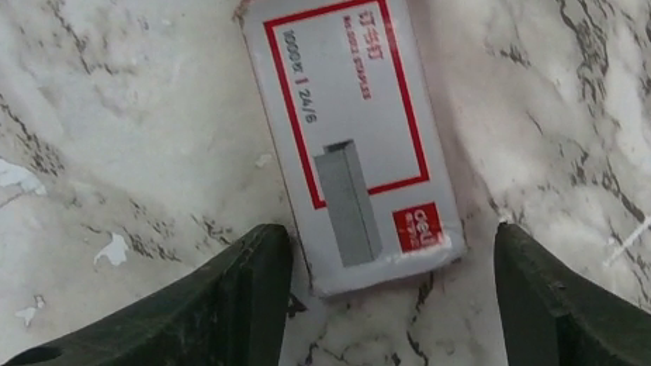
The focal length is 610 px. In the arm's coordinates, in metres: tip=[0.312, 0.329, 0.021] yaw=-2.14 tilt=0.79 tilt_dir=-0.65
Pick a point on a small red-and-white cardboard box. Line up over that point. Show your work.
Small red-and-white cardboard box: pixel (326, 28)
Where the gripper would land: (390, 235)
Error right in the picture ≈ -0.015 m
Error up in the picture ≈ 0.049 m
Picture right, in the arm's axes = (cos(yaw), sin(yaw)) = (cos(-2.14), sin(-2.14)) = (-0.539, -0.842)
Picture up, in the arm's axes = (-sin(yaw), cos(yaw)) = (0.842, -0.539)
Move = error right × picture right + error up × picture up = -0.015 × (-0.539, -0.842) + 0.049 × (0.842, -0.539) = (0.049, -0.014) m
Target = tip + move = (0.312, 0.329) + (0.049, -0.014) = (0.361, 0.315) m
Length of the move = √(0.049² + (-0.014)²) = 0.051 m
Already lined up (within 0.02 m)? 0.051 ≥ 0.02, so no
